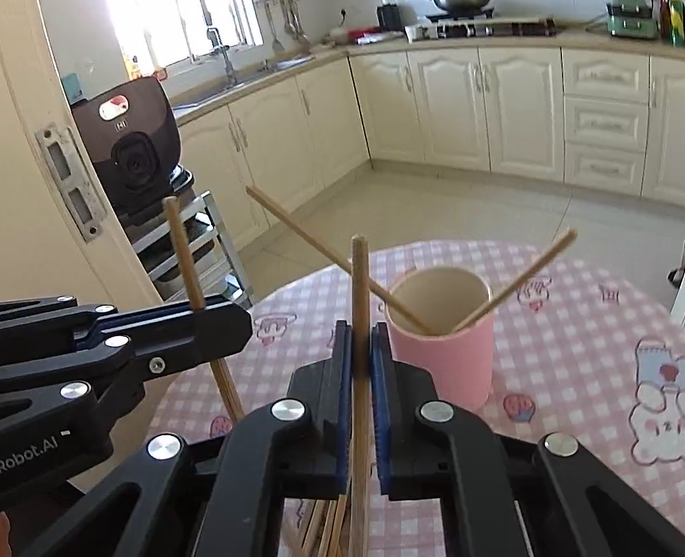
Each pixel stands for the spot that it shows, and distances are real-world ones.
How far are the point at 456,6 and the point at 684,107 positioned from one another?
1234 millimetres

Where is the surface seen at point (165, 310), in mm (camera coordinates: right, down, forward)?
(-59, 12, 125)

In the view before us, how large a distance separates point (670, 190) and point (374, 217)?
146.4cm

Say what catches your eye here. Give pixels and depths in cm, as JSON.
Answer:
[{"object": "metal rack", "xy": [209, 234], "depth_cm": 100.9}, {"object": "pink checked cloth", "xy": [585, 362], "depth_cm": 31.4}, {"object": "pink cup", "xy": [443, 362], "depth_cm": 26.7}]

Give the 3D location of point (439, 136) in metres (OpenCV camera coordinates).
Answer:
(0.520, -0.753, 1.996)

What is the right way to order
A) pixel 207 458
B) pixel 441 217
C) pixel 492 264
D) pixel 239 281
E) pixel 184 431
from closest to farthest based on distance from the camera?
1. pixel 207 458
2. pixel 184 431
3. pixel 492 264
4. pixel 239 281
5. pixel 441 217

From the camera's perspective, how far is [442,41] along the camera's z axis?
5.331ft

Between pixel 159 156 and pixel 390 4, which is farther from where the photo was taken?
pixel 390 4

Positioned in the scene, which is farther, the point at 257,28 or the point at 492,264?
the point at 257,28

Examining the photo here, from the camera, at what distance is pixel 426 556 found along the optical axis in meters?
0.230

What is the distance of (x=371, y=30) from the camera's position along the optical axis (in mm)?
2195

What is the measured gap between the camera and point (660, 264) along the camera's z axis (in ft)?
3.887

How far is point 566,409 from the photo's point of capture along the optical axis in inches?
11.32

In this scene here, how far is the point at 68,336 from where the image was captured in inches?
4.55

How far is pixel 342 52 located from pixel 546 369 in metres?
2.142

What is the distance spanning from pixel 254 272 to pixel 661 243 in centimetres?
182.1

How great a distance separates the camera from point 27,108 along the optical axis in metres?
0.293

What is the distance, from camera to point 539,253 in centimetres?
44.5
